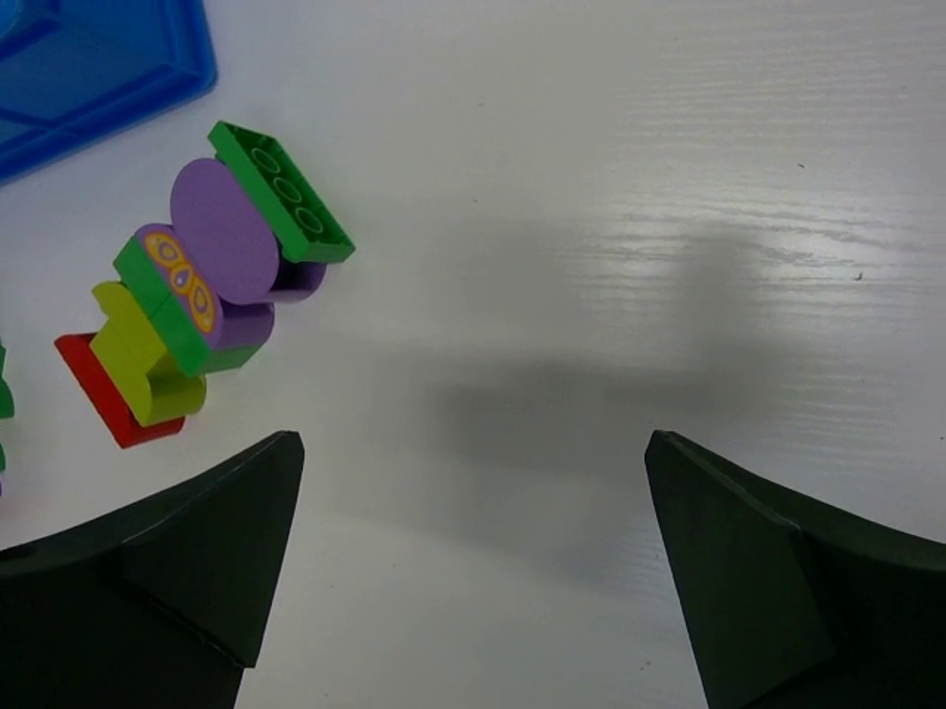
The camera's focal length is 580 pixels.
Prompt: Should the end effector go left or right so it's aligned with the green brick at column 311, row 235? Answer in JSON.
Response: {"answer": "left"}

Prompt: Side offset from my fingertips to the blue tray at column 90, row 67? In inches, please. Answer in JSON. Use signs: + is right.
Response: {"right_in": -6.0}

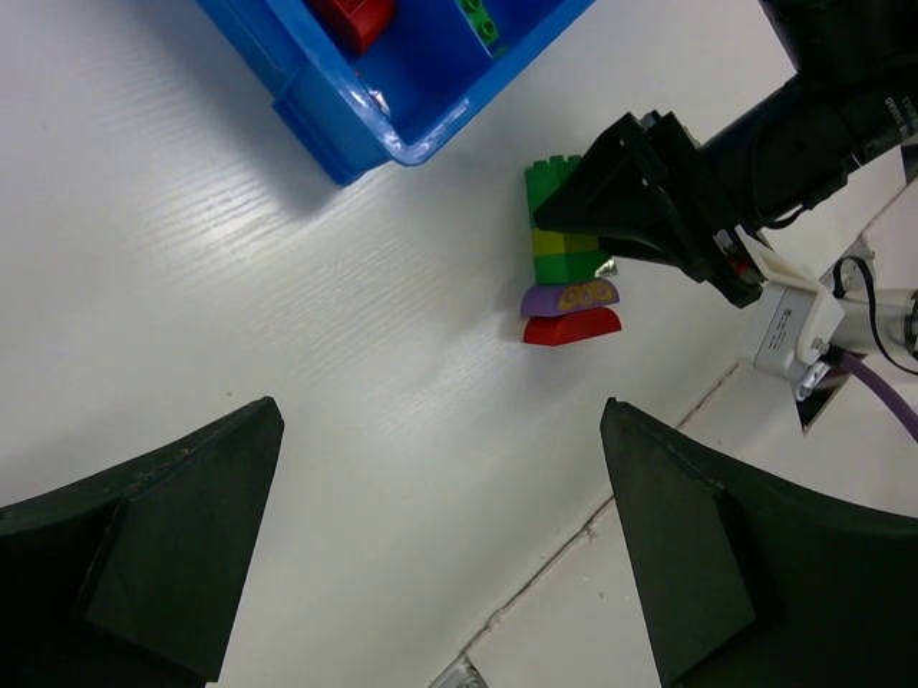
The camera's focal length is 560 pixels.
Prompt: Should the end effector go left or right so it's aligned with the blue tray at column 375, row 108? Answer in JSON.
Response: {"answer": "left"}

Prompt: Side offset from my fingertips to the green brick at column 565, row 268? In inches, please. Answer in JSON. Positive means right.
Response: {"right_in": 2.9}

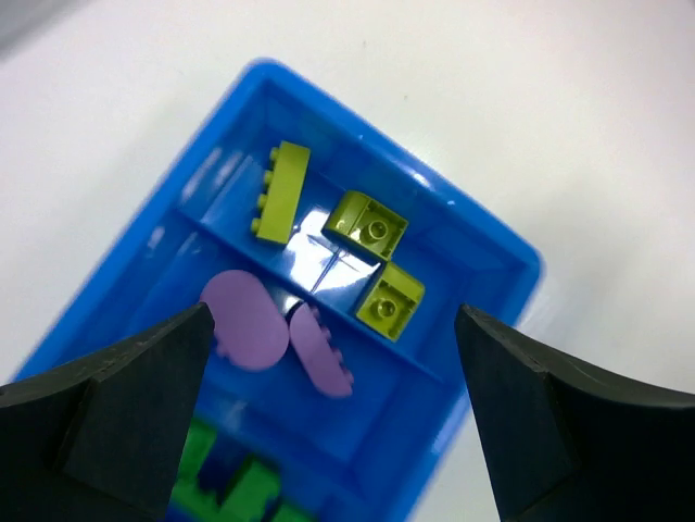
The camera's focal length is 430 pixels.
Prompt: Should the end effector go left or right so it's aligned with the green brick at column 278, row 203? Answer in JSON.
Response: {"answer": "left"}

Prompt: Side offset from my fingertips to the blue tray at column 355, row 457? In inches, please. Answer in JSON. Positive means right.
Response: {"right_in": 0.4}

